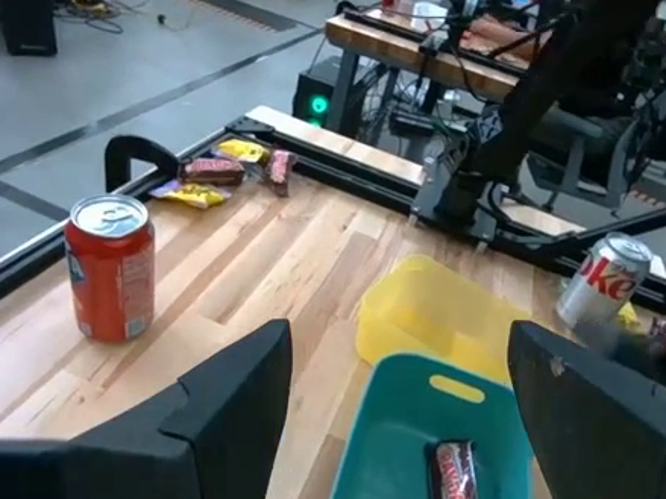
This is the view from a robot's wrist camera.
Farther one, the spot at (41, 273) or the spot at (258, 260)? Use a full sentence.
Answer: Of the pair the spot at (41, 273) and the spot at (258, 260), the one farther out is the spot at (258, 260).
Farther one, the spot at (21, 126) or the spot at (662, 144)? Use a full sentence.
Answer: Of the pair the spot at (21, 126) and the spot at (662, 144), the one farther out is the spot at (21, 126).
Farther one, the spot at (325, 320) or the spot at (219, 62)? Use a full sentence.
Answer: Of the pair the spot at (325, 320) and the spot at (219, 62), the one farther out is the spot at (219, 62).
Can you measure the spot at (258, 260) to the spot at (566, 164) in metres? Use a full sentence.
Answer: The estimated distance from the spot at (566, 164) to the spot at (258, 260) is 1.9 meters.
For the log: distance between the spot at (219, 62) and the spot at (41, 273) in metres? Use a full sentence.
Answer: The direct distance between the spot at (219, 62) and the spot at (41, 273) works out to 3.5 meters.
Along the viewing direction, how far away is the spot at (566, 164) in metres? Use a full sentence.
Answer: Relative to the camera, the spot at (566, 164) sits at a depth of 2.1 meters.
